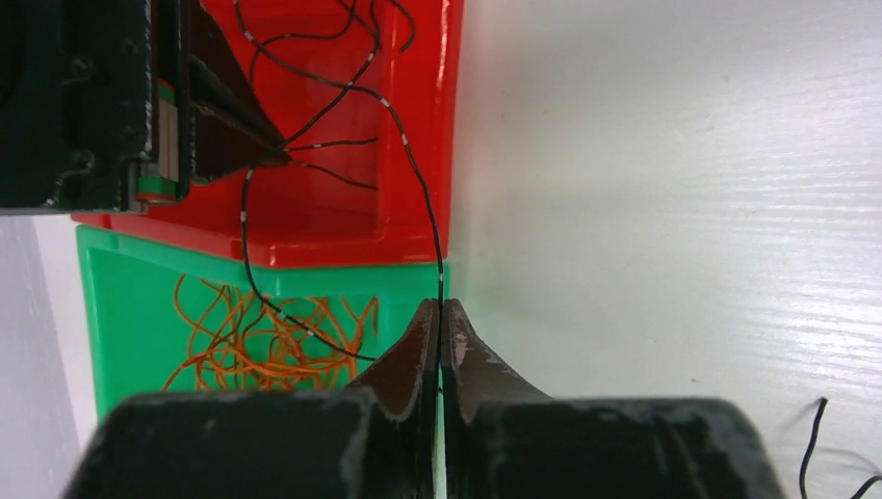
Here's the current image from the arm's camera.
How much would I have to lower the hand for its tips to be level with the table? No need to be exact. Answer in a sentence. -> I'd estimate 6 centimetres.
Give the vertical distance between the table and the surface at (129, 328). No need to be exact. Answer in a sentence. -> Its height is 7 centimetres.
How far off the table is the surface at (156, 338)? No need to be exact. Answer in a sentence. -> Its height is 6 centimetres.
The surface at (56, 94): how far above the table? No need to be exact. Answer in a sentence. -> Its height is 13 centimetres.
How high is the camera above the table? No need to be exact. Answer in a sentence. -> It's 18 centimetres up.
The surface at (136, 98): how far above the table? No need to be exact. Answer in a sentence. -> Its height is 12 centimetres.
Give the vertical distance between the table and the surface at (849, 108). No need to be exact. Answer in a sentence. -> It's 0 centimetres up.
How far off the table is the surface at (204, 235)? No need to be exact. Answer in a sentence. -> It's 8 centimetres up.
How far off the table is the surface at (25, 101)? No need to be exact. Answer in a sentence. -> It's 14 centimetres up.
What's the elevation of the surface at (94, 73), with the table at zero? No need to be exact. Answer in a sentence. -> It's 13 centimetres up.
